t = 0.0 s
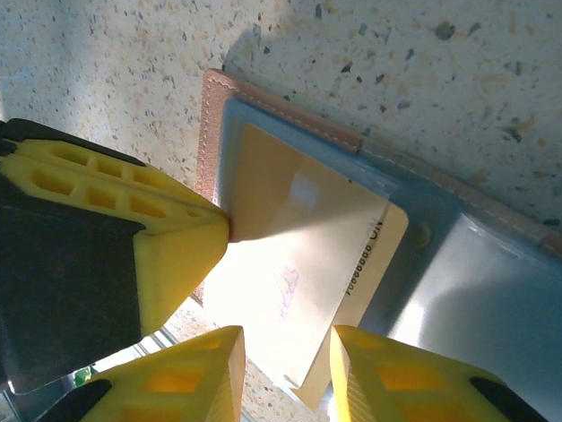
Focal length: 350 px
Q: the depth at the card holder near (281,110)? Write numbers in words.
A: one hundred two millimetres
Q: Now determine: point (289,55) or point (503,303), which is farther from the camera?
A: point (289,55)
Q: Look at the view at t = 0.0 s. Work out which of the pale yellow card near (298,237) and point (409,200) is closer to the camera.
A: point (409,200)
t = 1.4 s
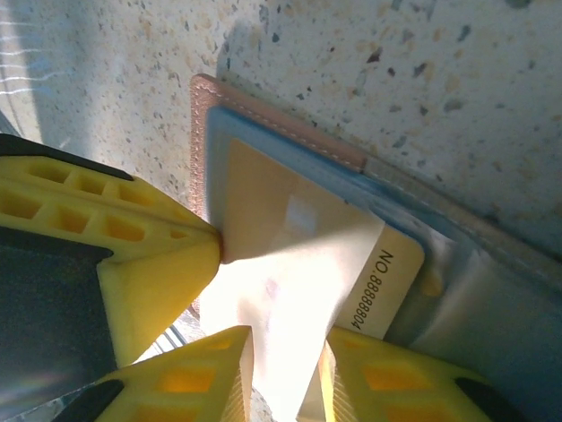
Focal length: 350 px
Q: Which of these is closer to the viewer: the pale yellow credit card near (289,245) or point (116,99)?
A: the pale yellow credit card near (289,245)
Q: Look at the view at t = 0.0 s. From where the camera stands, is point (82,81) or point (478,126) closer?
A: point (478,126)
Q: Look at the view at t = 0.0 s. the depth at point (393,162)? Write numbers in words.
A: eighty-six millimetres
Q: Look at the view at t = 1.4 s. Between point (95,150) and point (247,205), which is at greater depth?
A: point (95,150)
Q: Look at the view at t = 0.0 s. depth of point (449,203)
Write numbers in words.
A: seventy-six millimetres
